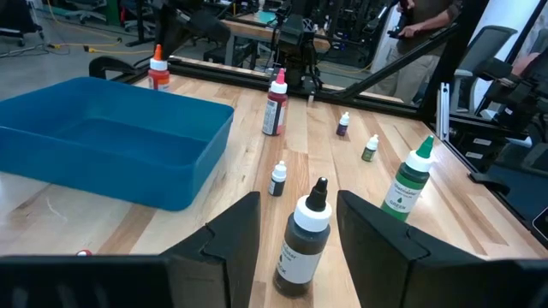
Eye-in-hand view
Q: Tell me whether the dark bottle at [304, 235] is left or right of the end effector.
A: Going by the photo, right.
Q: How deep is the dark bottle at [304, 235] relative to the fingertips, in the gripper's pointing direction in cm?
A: 8.2 centimeters along the approach axis.
